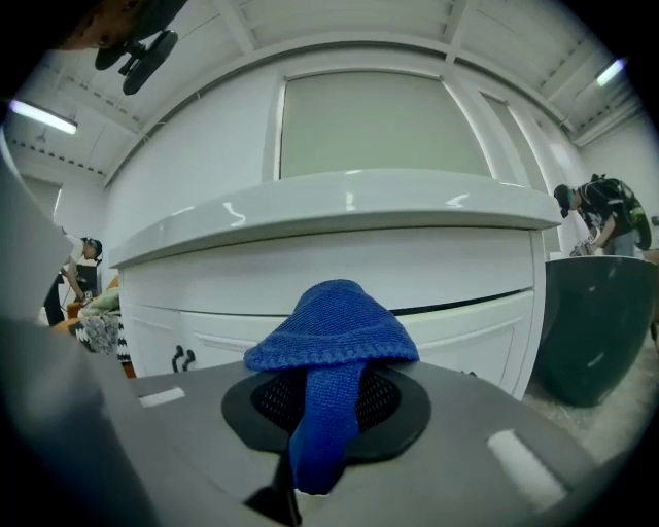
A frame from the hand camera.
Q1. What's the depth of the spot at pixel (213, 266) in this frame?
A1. about 7.3 inches

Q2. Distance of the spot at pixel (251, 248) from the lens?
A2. about 7.1 inches

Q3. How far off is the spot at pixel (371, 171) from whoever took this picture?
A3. about 5.2 inches

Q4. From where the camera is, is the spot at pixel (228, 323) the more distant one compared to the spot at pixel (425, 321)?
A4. yes

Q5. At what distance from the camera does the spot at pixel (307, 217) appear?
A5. about 5.3 inches

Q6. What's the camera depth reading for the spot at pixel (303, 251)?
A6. about 6.8 inches

